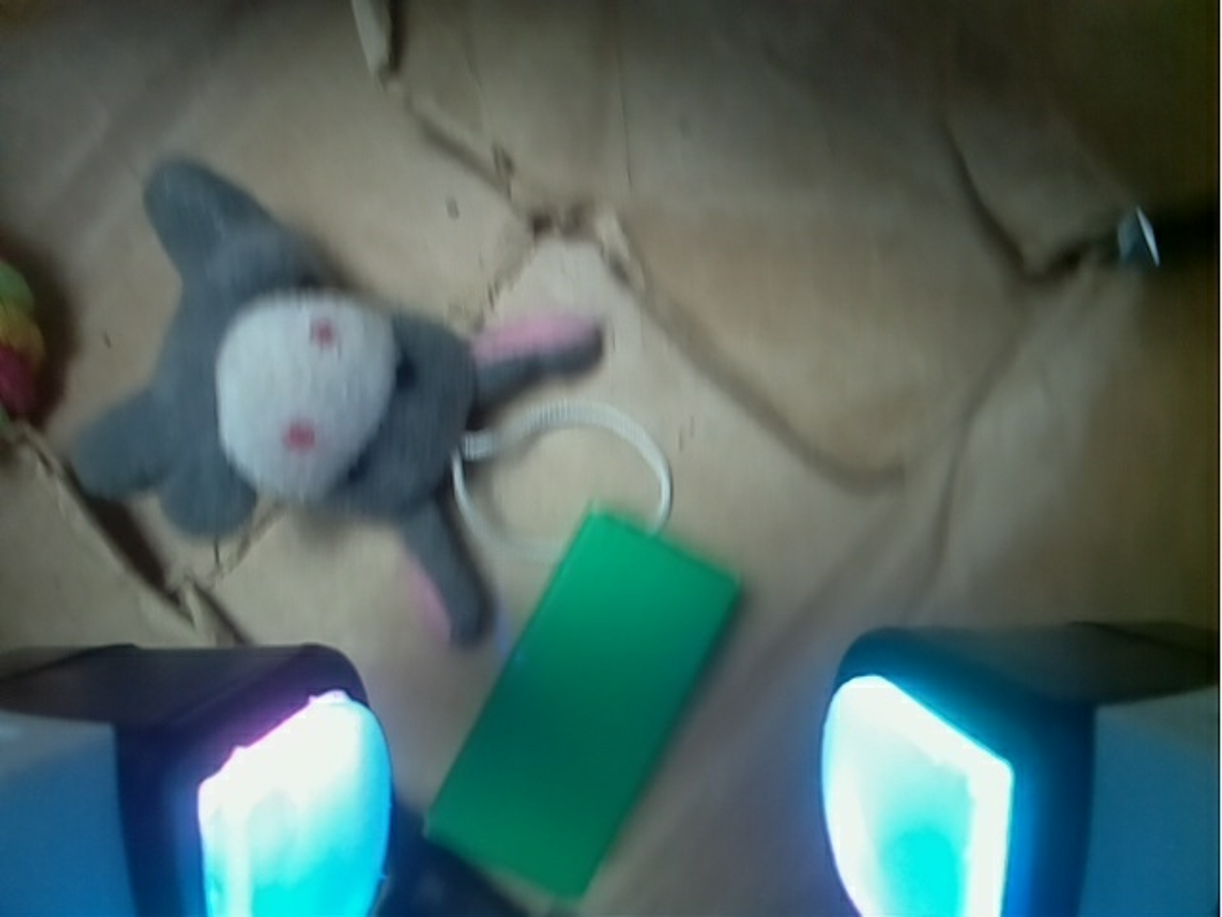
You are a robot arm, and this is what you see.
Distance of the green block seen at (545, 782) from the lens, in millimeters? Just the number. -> 101
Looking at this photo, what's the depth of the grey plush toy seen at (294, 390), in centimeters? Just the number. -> 8.5
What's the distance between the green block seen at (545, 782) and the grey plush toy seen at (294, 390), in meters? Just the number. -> 0.072
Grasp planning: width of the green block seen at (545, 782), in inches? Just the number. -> 1.1
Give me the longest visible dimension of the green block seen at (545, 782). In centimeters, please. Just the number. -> 6.0
